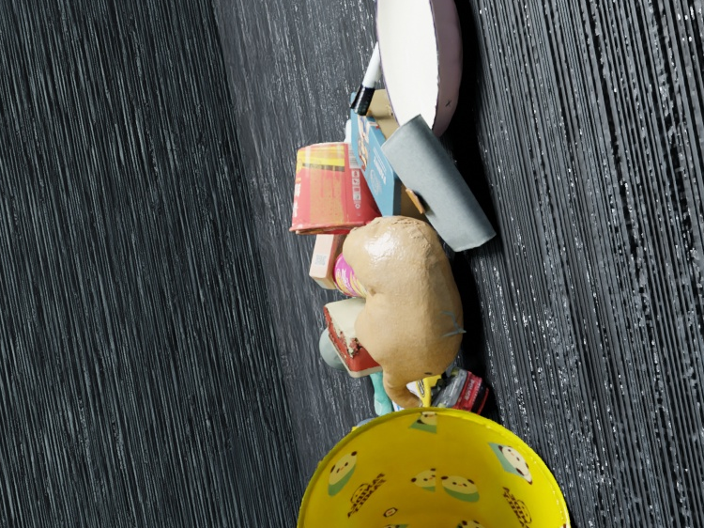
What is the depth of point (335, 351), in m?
1.344
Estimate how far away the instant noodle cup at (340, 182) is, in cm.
112.3
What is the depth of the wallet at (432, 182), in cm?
81.2
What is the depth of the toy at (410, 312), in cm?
90.1
